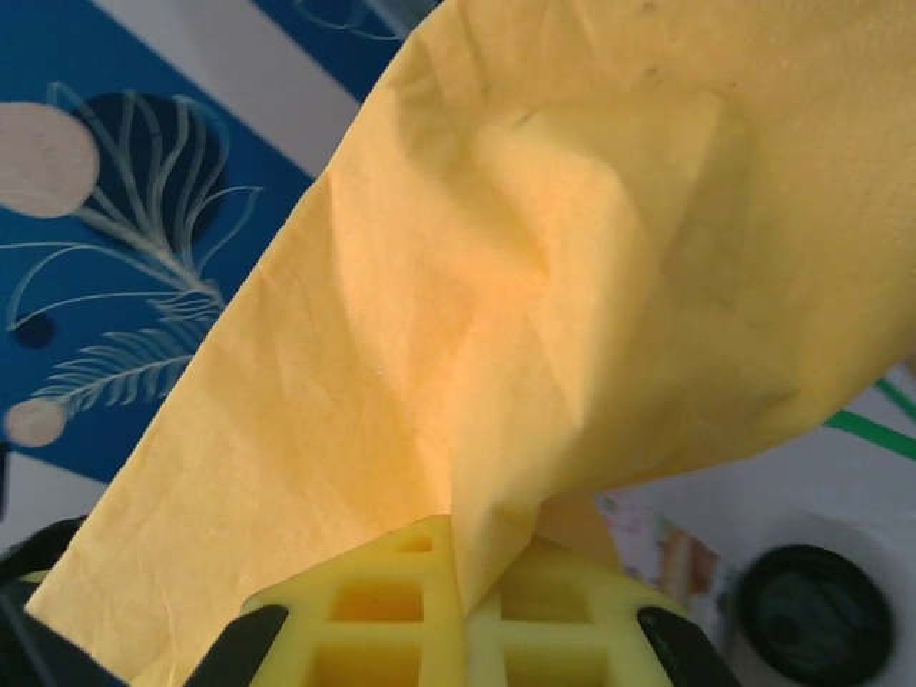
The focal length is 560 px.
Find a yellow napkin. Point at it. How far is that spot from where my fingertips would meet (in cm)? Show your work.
Where the fingertips would meet: pixel (463, 544), depth: about 9.4 cm
Yellow napkin: pixel (598, 249), depth: about 7.6 cm
Ahead = object depth - fingertip depth = 7.6 - 9.4 = -1.8 cm
Right of the fingertips: about 1.8 cm
Down from the fingertips: about -4.6 cm
Total distance = sqrt(ahead^2 + right^2 + down^2) = sqrt((-1.8)^2 + 1.8^2 + (-4.6)^2) = 5.3 cm
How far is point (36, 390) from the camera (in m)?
0.559
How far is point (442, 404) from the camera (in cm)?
9.3
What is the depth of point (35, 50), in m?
0.501
